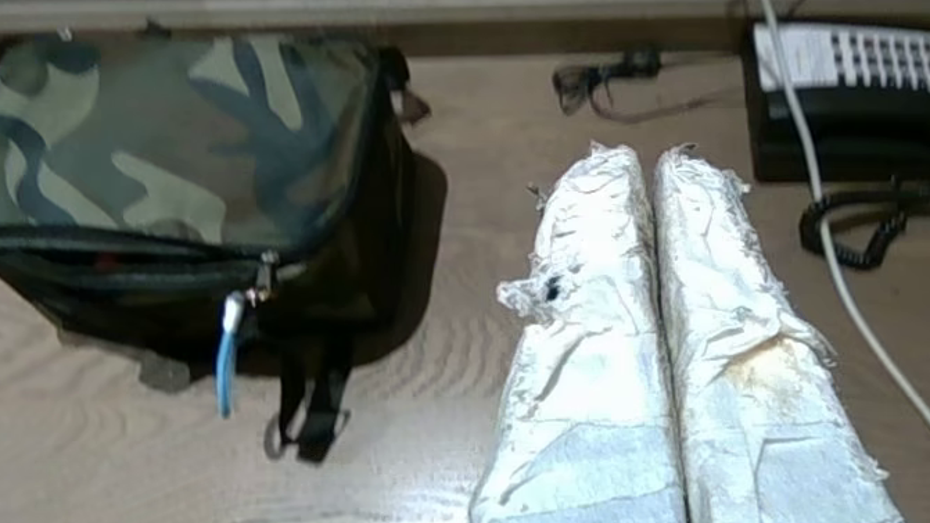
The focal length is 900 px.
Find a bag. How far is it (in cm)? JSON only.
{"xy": [175, 190], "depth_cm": 65.5}
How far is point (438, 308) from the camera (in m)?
0.793
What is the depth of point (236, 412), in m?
0.752
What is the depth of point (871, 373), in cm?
75.2
